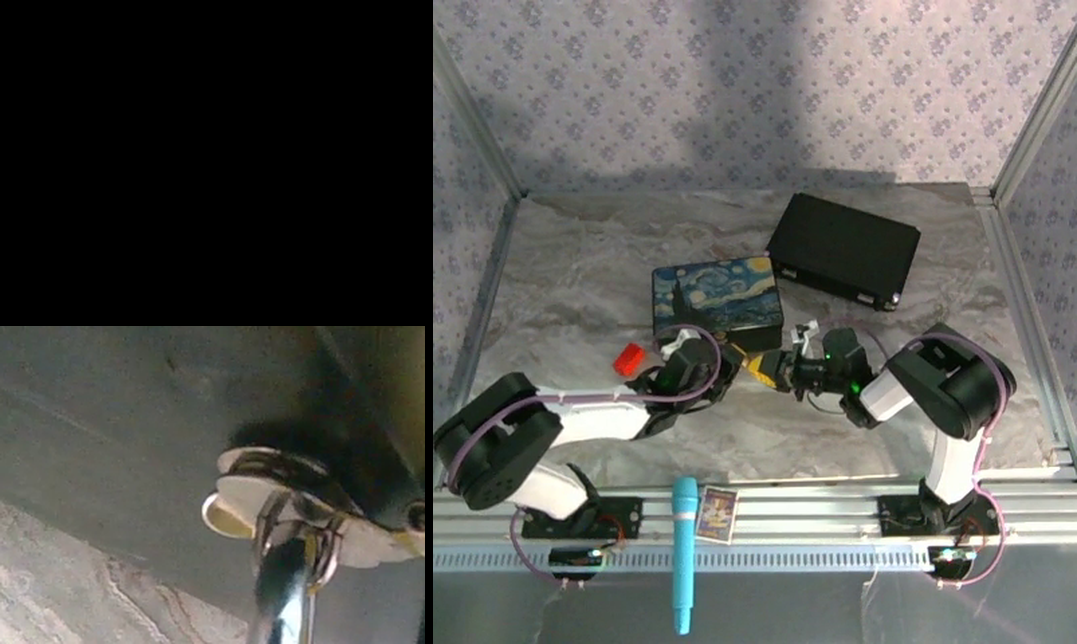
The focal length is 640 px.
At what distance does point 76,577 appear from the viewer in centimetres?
14.6

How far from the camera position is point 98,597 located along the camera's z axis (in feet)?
0.50

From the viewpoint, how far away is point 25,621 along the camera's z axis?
13.6cm

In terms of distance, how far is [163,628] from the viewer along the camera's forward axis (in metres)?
0.17

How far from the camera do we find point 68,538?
0.14 metres

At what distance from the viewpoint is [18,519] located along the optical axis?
0.13 meters

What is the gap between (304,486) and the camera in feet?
0.23
